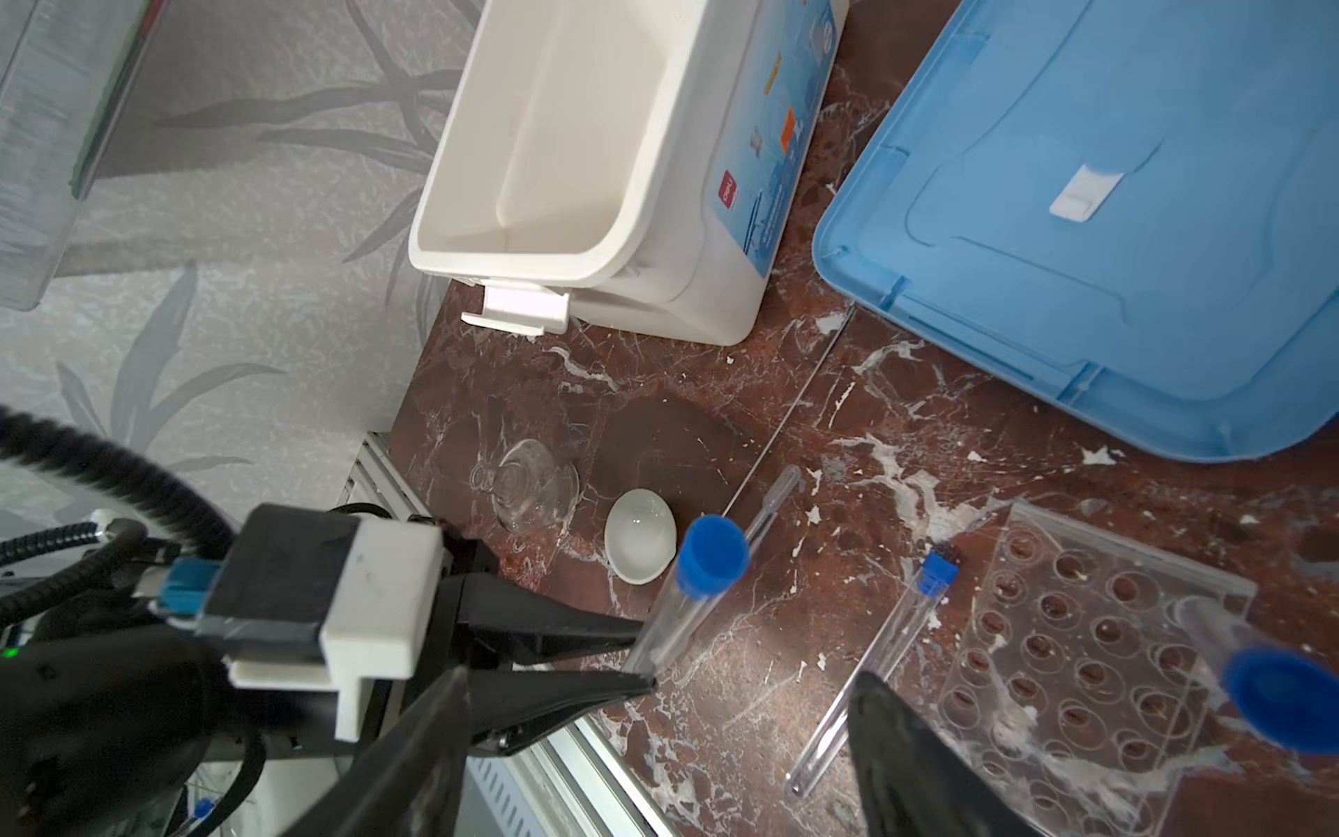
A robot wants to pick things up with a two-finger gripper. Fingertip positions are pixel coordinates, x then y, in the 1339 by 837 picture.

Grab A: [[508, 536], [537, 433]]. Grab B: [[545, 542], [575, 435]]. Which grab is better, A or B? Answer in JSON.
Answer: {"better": "A", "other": "slips"}

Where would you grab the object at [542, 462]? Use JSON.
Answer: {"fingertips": [[508, 535], [541, 435]]}

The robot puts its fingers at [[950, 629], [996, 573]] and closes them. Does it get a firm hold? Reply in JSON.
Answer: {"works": false, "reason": "misses"}

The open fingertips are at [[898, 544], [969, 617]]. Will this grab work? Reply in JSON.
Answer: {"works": true}

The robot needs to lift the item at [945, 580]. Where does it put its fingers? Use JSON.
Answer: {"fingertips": [[904, 552], [971, 603]]}

